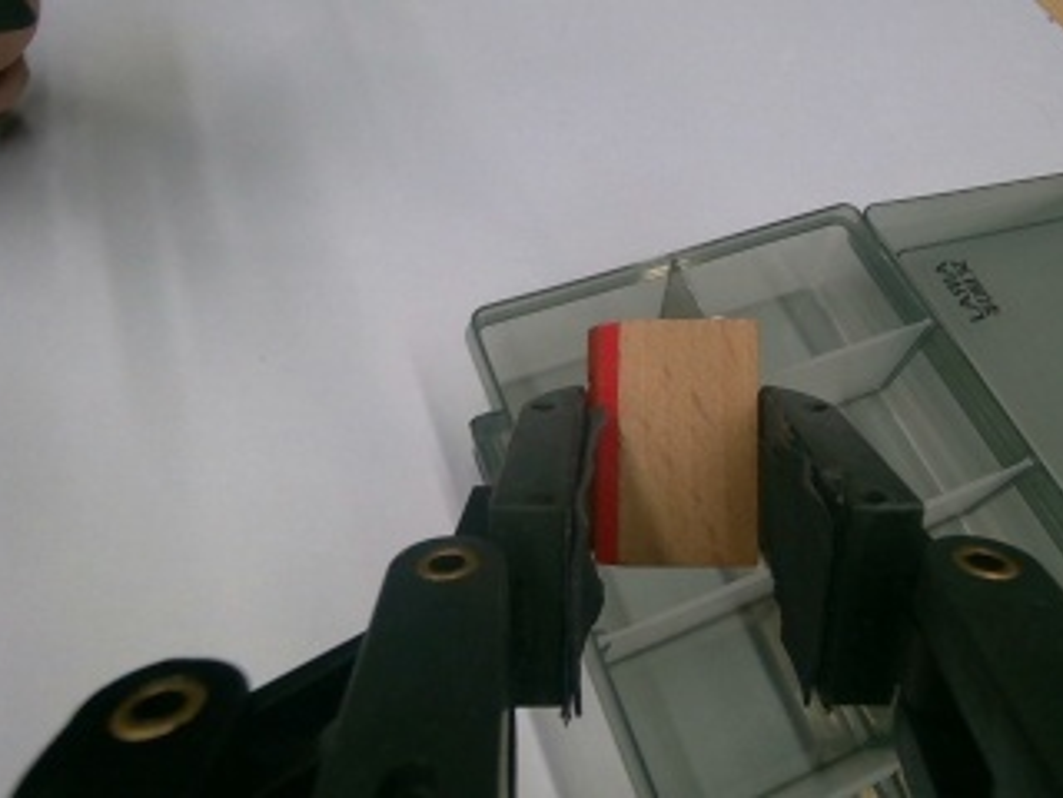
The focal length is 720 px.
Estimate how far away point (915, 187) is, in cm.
29.8
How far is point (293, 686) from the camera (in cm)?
6.4
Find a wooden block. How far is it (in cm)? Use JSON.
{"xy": [672, 370], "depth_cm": 9.0}
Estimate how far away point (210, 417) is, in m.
0.231
